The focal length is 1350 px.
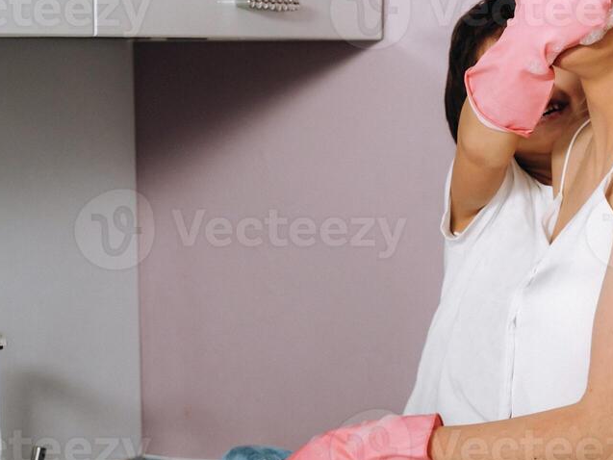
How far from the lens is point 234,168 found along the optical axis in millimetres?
1801

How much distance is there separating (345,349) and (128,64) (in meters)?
0.48

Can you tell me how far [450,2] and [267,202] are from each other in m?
0.36

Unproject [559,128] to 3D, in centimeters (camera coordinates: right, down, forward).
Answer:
(25, -10, 134)

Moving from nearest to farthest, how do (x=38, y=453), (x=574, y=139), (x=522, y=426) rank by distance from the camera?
(x=522, y=426) < (x=574, y=139) < (x=38, y=453)

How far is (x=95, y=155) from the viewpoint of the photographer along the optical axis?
1768 millimetres

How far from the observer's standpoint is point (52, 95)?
168 cm

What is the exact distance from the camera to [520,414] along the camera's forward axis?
1091 mm

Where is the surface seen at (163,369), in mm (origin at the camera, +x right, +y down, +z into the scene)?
(-194, 190, 1865)

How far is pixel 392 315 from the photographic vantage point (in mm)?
1734

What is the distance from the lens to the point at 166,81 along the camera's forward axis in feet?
5.99

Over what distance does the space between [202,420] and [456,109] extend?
605 mm

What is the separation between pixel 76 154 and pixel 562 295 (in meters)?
0.84

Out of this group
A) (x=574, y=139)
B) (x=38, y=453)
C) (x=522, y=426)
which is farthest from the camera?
(x=38, y=453)

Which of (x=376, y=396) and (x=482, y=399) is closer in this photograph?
(x=482, y=399)

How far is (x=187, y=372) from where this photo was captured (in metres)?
1.85

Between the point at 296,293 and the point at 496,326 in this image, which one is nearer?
the point at 496,326

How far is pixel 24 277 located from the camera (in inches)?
64.1

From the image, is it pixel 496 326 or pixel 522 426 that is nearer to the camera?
pixel 522 426

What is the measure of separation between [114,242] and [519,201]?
0.65 m

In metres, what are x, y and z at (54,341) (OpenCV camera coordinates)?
(-0.31, 0.14, 1.70)

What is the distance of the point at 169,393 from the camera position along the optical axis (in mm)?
1864

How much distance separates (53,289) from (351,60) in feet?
1.53
